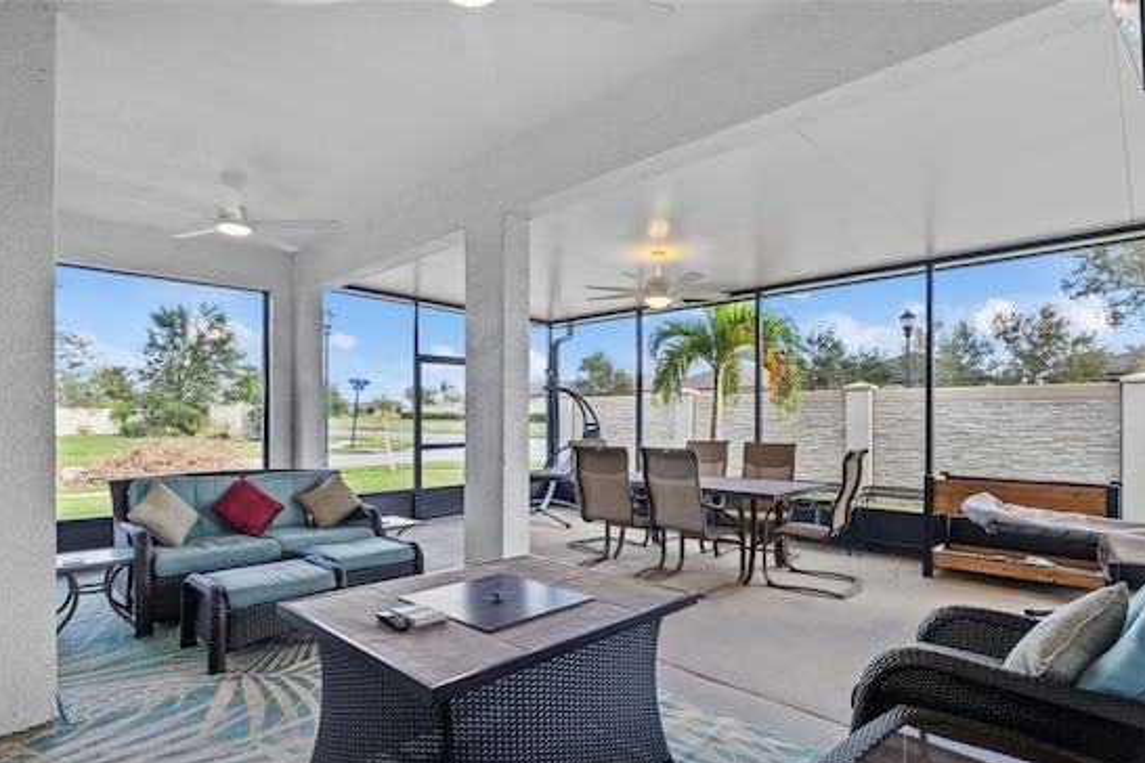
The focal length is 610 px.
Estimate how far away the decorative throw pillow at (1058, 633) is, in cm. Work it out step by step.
Opposite edges: (1029, 677), (1125, 583)
Actual size ≈ 35.0 cm
Size in pixels = √((1125 − 1029)² + (677 − 583)²) = 134 px
Distance from the camera = focal length × actual size ÷ size in pixels = 610 × 35.0 ÷ 134 = 159.3 cm
